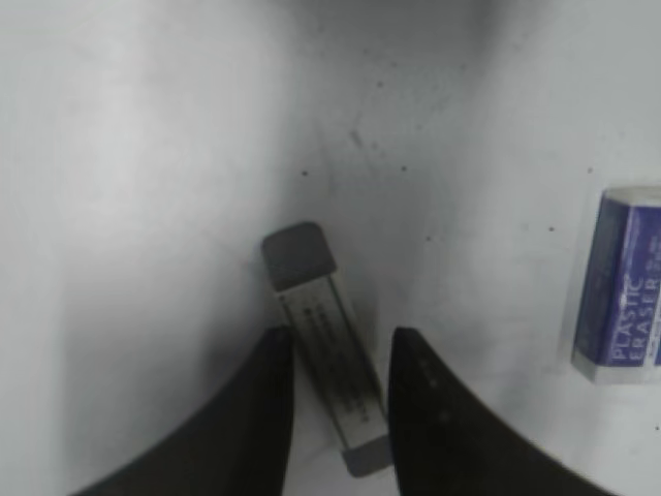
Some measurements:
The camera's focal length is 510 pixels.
Question: depth from camera for the grey-sleeved eraser at 325,346
(in centimeters) No need to be exact. Leave out the unit.
Answer: 13

Question: Give the depth of the point at 149,415 relative to the camera. (in centimeters) No need to be exact. Leave out the unit.
Answer: 13

Question: Checking: how far is the point at 596,105 from my camera right now (centimeters)? No need to be exact. Leave out the unit.
Answer: 13

Question: From the camera, how far is the point at 109,257 (centimeters)? No need to be exact. Leave out the unit.
Answer: 12

